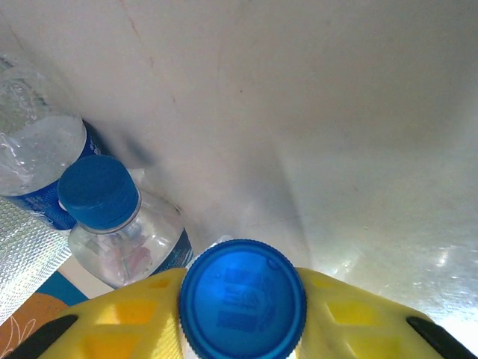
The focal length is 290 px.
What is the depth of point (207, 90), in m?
0.07
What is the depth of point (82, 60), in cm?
11.5
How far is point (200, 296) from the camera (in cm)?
7.2
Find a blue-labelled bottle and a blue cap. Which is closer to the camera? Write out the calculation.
Blue-labelled bottle: at (128, 237), depth: about 15.1 cm
Blue cap: at (243, 304), depth: about 7.1 cm
Comparison: 7.1 < 15.1
Closer to the camera: blue cap
